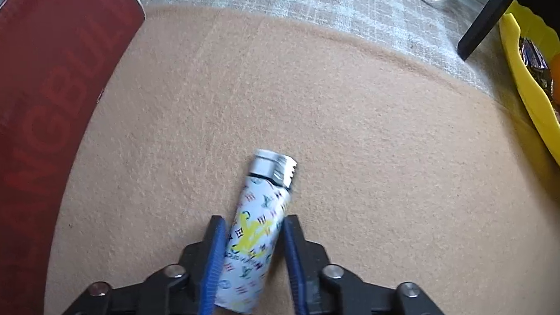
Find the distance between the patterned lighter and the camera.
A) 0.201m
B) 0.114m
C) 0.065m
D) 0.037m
B)

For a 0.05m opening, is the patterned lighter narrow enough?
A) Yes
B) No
A)

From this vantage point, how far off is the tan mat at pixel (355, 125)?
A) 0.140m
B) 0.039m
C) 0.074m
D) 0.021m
A)

